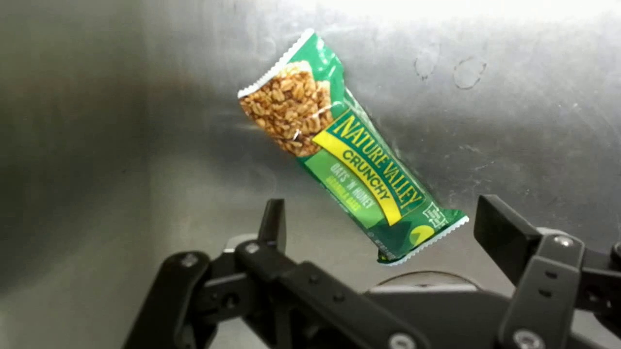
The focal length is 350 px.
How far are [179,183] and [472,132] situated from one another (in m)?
0.17

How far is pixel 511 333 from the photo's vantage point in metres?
0.07

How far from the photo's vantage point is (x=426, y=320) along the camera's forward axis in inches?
3.25

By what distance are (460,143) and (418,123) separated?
0.03 metres

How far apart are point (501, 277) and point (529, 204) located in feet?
0.18

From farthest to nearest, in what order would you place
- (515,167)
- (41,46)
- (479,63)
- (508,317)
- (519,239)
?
1. (515,167)
2. (479,63)
3. (519,239)
4. (41,46)
5. (508,317)

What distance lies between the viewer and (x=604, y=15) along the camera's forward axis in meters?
0.18

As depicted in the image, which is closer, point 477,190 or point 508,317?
point 508,317

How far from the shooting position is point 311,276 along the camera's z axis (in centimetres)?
9.1

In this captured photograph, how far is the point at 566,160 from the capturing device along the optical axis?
0.21 meters

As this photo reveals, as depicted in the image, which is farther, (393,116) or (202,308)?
(393,116)

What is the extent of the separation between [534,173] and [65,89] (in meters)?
0.23

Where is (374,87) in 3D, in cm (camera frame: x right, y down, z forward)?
(3.2, -4.4, 18.7)

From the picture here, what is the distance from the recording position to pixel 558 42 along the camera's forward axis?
0.18 metres

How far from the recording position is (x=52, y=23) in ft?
0.32

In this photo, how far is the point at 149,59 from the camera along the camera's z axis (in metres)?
0.17

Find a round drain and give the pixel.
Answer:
(427, 279)

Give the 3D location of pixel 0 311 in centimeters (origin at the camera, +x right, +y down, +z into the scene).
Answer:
(-7.9, 3.6, 9.0)

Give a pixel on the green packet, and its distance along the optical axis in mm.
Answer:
(354,160), 176 mm
